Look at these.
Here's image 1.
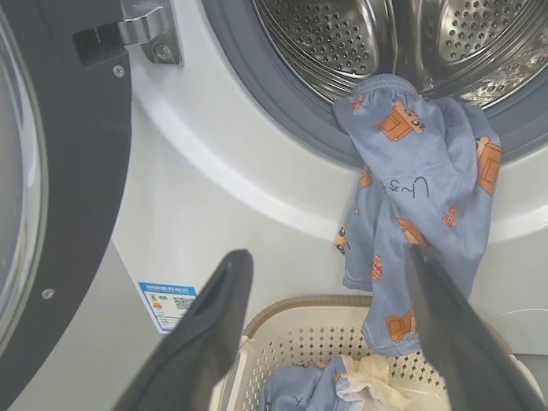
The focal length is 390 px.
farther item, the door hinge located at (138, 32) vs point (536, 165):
Point (536, 165)
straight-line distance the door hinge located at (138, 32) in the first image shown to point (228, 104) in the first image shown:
3.2 in
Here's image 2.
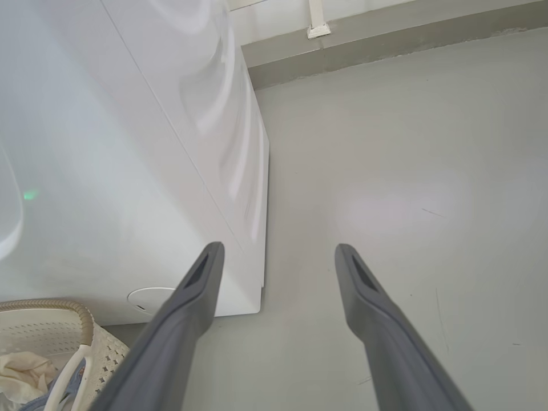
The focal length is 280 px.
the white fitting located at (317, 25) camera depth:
33.2 in
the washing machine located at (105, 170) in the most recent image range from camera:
7.5 in
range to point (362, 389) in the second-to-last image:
15.1 in
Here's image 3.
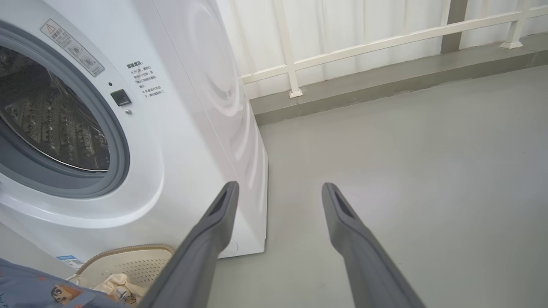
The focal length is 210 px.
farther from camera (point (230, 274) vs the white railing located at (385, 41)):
The white railing located at (385, 41)
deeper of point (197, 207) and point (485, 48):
Point (485, 48)
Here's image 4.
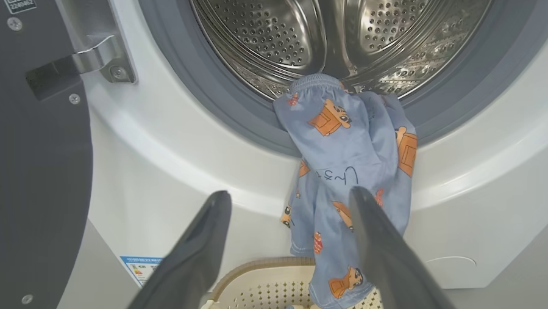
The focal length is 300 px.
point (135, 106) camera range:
10.6 in
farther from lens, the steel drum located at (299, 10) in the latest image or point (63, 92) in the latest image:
The steel drum located at (299, 10) in the latest image
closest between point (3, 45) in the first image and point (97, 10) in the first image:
Point (3, 45) in the first image
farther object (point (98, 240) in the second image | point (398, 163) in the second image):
Point (398, 163) in the second image
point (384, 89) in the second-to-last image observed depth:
39.9 in
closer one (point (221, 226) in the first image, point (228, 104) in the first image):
Point (228, 104) in the first image
